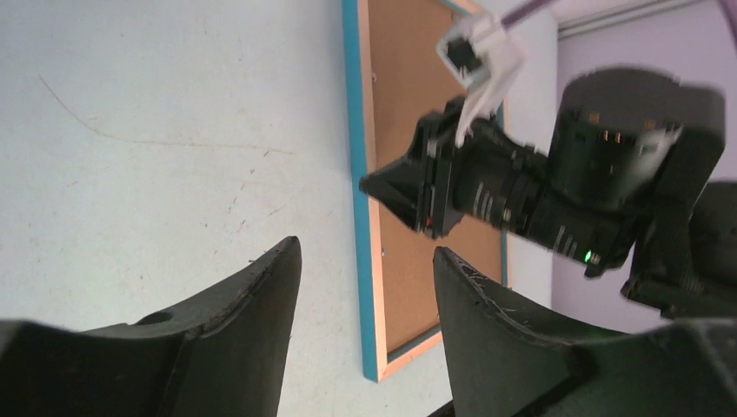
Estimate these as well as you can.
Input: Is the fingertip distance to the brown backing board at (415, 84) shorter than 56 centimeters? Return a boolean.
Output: true
